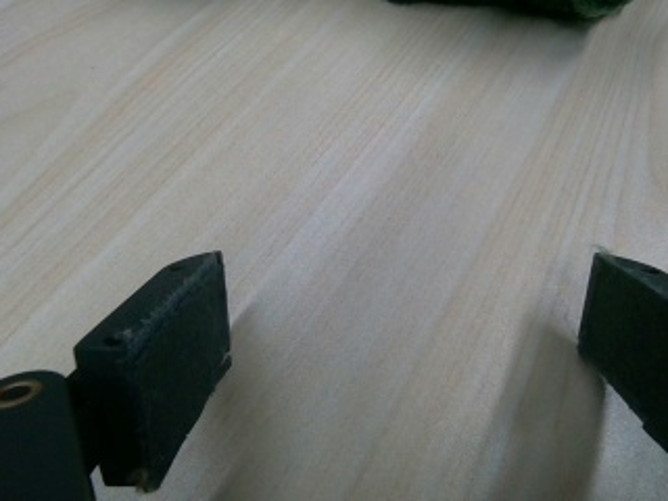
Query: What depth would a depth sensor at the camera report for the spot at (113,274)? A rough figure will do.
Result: 0.12 metres.
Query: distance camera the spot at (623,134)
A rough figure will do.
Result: 0.13 metres.
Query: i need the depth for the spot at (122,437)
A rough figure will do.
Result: 0.06 metres.
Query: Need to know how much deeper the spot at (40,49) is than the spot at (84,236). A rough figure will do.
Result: 0.04 metres.
